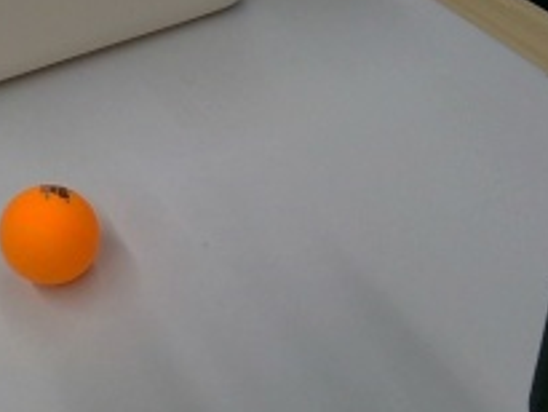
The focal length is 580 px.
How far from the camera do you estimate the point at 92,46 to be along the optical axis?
32.6cm

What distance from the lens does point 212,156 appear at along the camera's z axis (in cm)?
29.6

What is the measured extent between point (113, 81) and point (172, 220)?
10.8cm

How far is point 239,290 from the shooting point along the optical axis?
0.804 feet

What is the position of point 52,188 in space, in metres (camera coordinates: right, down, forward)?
(-0.087, -0.007, 0.219)

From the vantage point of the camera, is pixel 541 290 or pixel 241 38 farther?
pixel 241 38

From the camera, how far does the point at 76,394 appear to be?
0.204 m

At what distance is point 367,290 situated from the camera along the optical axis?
255 mm

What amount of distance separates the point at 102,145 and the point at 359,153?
0.132 meters

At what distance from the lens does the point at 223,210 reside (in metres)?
0.274

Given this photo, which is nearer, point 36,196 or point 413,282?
point 36,196

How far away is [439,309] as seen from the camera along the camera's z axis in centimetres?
25.4

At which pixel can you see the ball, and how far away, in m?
[49,236], 0.209 m

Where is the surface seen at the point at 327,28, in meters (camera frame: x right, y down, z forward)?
(0.032, -0.112, 0.385)

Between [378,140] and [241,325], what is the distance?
13.6 cm

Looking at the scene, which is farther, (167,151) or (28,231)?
(167,151)

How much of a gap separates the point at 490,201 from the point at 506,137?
5.1 cm

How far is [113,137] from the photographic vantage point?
0.296 meters
